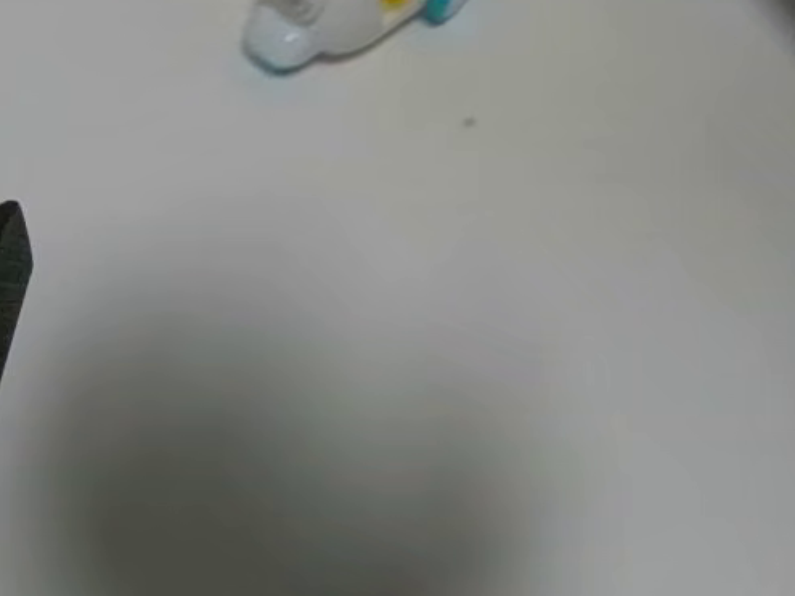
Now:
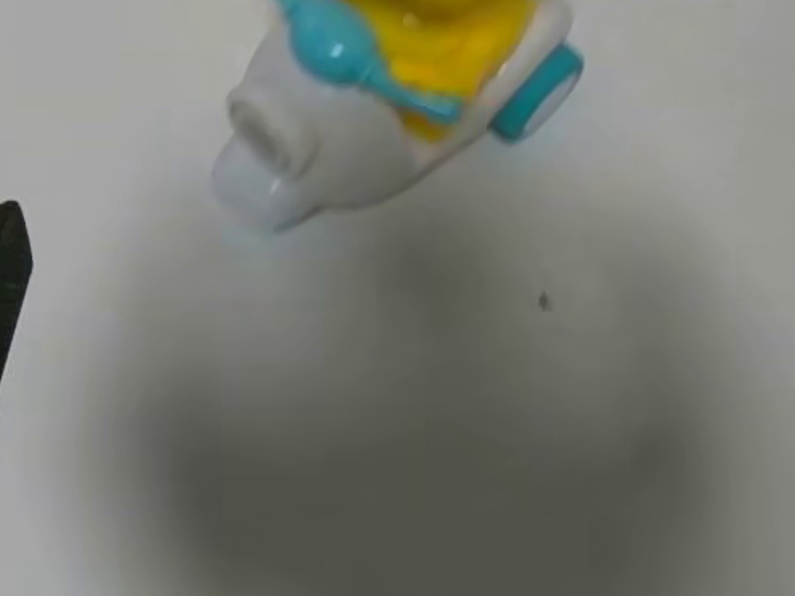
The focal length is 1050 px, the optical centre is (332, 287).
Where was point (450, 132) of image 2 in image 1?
[405, 1]
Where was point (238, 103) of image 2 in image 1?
out of view
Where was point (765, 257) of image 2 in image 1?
[605, 103]
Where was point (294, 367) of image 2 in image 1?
[305, 167]
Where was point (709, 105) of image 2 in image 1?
[558, 10]
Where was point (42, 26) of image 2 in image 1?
out of view
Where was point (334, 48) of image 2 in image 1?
out of view
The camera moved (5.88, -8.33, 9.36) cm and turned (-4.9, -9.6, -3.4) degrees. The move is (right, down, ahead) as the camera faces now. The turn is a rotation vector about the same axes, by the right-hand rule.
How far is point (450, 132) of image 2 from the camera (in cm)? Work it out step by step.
Same point in image 1: (405, 1)
Lens distortion: small
Without the rotation = (405, 1) rotated by (4.9, 9.6, 3.4) degrees = (611, -97)
Shift in y = -97 − 132 = -229 px
Pixels from centre = -97 − 287 = -384 px
Depth = (focal length × move down − pixels from centre × move ahead) / shift = (1050 × (-8.33) − (-384) × 9.36) / (-229) = (-8746.5 − (-3594.24)) / (-229) = -5152.26 / (-229) = 22.5 cm
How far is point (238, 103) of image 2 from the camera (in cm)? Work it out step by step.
Same point in image 1: out of view, so can't triangulate
Depth ≈ 20.3 cm
